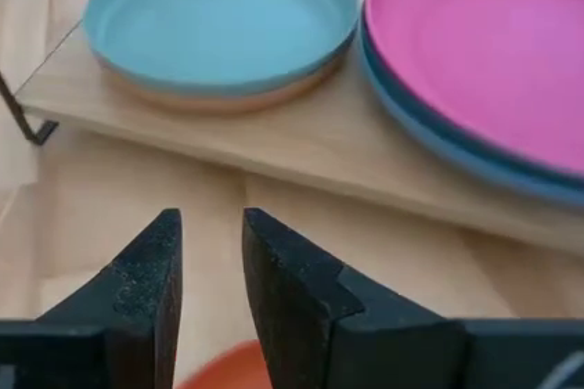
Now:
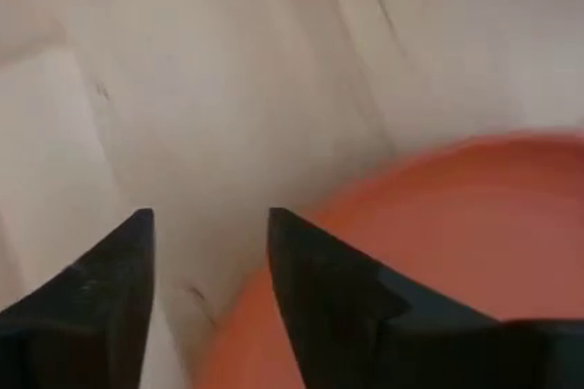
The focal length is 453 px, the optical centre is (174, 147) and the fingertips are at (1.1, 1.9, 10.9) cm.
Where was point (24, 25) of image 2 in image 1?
[89, 254]
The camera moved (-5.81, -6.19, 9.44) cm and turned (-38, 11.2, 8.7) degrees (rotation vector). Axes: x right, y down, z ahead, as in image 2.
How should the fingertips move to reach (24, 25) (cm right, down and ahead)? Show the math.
In image 1: (89, 254)
Lens distortion: small
Without the rotation = (89, 254) rotated by (38, -11.2, -8.7) degrees = (-25, -42)
Disparity in y = -42 - 25 = -67 px
Pixels from centre = -42 - 147 = -189 px
Depth = (focal length * move down - pixels from centre * move ahead) / disparity = (453 * (-6.19) - (-189) * 9.44) / (-67) = (-2804.07 - (-1784.16)) / (-67) = -1019.91 / (-67) = 15.2 cm
Right of the camera = (x - centre x) * depth / focal length = (24 - 174) * 15.2 / 453 = -5.0 cm
Down from the camera = (y - centre y) * depth / focal length = (25 - 147) * 15.2 / 453 = -4.1 cm
Offset = (right, down, depth) - fingertips = (-5.0, -4.1, 15.2) - (1.1, 1.9, 10.9) = (-6.1, -6.0, 4.3) cm
Between the fingers? no
